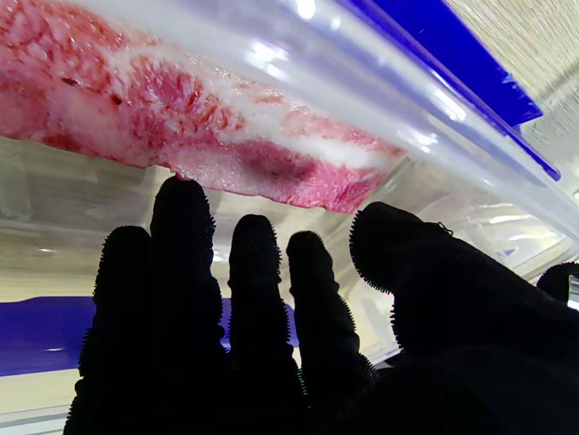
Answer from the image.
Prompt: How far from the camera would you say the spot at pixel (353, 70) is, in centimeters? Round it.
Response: That's 11 cm.

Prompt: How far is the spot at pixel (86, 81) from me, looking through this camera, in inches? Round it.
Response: Depth: 4 in.

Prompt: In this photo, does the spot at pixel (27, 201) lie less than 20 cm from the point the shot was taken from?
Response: yep

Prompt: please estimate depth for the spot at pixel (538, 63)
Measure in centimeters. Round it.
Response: I'd estimate 14 cm.

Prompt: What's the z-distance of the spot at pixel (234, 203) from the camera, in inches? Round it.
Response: Approximately 5 in.

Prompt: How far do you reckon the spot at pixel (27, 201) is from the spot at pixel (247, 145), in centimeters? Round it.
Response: Close to 8 cm.

